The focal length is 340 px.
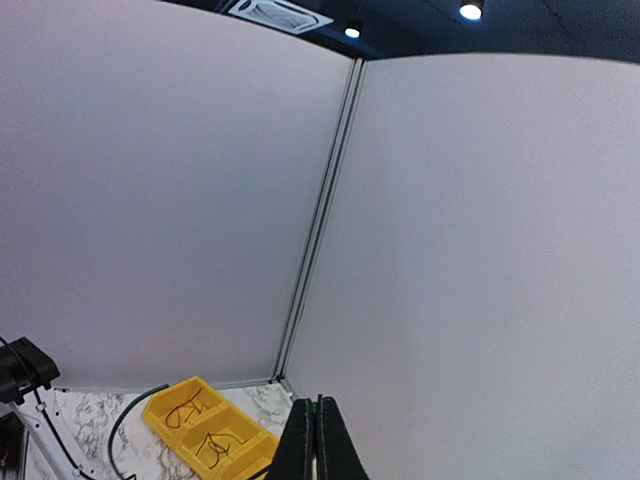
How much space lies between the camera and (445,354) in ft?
1.83

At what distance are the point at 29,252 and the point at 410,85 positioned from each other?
36.76 inches

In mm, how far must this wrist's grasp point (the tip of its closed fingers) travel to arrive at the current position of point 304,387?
924

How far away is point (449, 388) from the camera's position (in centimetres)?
53.7

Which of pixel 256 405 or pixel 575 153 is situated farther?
pixel 256 405

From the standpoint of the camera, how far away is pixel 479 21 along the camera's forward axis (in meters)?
3.17

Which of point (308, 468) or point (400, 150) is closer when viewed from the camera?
point (308, 468)

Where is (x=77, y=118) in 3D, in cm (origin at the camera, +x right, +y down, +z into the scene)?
(-48.7, -24.7, 57.3)

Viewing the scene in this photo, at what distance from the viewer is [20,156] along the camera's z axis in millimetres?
530

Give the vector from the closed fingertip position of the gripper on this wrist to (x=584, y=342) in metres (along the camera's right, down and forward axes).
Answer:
(0.369, 0.091, 0.258)

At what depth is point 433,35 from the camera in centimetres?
369.1

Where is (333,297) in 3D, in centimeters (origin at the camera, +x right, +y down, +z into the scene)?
(5.5, 15.3, 86.5)

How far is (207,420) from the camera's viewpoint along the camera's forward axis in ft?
2.21

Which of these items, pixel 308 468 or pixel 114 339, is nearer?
pixel 308 468

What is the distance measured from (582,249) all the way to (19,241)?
3.422 feet

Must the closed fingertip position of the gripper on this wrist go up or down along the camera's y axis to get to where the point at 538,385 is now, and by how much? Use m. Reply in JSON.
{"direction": "down", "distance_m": 0.166}

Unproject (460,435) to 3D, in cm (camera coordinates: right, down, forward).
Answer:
(26.0, 34.7, 49.7)

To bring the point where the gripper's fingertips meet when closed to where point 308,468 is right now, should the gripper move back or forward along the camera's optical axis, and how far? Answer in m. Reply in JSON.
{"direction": "back", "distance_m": 0.029}

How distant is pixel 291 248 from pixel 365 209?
0.25 meters

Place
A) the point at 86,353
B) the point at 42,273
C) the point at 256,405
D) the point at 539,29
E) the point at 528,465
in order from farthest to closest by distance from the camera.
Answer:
1. the point at 539,29
2. the point at 256,405
3. the point at 86,353
4. the point at 42,273
5. the point at 528,465

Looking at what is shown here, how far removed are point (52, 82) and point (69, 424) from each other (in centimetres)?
75.2

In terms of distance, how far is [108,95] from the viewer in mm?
591

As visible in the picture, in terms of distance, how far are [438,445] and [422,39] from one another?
4.55 metres

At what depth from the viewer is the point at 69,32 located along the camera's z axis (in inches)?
19.61

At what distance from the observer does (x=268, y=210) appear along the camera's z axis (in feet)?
2.85

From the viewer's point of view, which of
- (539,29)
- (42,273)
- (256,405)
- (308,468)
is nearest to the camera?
(308,468)

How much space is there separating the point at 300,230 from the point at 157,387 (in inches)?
24.15
